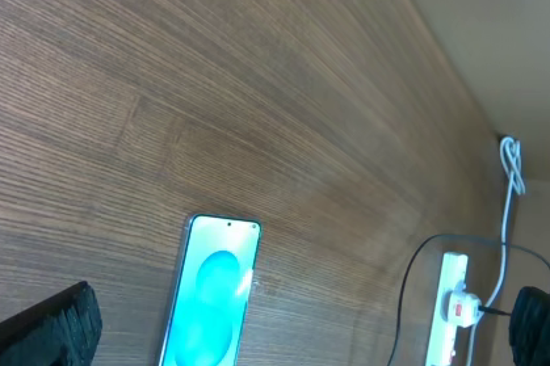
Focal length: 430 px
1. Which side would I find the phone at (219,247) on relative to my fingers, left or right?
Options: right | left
left
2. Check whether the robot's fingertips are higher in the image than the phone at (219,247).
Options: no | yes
no
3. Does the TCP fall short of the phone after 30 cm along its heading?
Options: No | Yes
No
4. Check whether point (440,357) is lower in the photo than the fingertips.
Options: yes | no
yes
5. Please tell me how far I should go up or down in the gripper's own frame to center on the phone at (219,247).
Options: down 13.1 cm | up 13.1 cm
down 13.1 cm
